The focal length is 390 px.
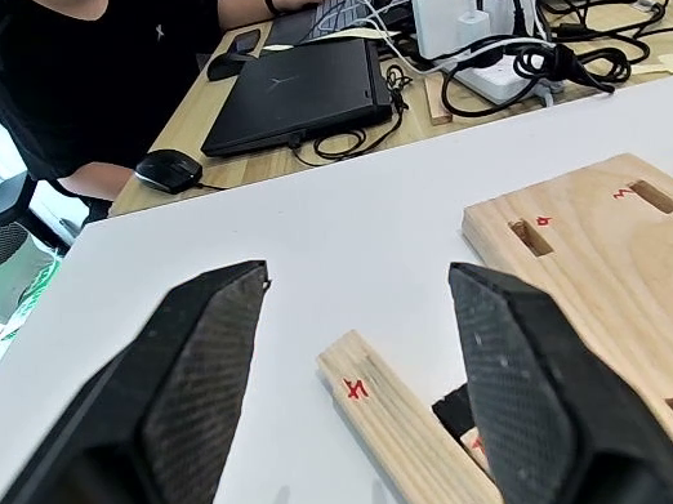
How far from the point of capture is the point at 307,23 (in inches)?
35.47

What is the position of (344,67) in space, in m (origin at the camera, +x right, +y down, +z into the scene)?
(0.014, -0.280, 0.604)

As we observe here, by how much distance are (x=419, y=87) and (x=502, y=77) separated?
12.8cm

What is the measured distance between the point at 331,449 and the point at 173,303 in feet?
0.607

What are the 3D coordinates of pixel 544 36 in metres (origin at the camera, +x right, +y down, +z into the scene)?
(0.243, -0.251, 0.450)

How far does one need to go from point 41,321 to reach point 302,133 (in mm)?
344

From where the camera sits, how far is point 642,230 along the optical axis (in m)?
0.237

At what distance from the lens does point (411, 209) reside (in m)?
0.354

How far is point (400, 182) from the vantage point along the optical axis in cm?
38.9

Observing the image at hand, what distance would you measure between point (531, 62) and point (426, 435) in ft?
1.355

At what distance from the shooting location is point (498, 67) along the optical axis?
460 millimetres

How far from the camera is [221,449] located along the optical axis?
0.076 metres

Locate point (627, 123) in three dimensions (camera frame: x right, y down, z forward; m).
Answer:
(0.272, -0.120, 0.354)

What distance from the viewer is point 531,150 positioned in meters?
0.366

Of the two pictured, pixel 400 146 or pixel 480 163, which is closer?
pixel 480 163

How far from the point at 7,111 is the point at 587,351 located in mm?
987

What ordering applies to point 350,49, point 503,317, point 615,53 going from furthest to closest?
point 350,49 → point 615,53 → point 503,317

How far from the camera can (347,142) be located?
49.1cm

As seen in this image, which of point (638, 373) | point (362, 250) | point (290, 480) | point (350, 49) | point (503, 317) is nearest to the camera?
point (503, 317)

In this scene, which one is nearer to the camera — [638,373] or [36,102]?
[638,373]

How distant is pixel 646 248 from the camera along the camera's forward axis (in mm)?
227

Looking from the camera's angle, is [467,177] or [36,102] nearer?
[467,177]

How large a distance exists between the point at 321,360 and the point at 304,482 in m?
0.067
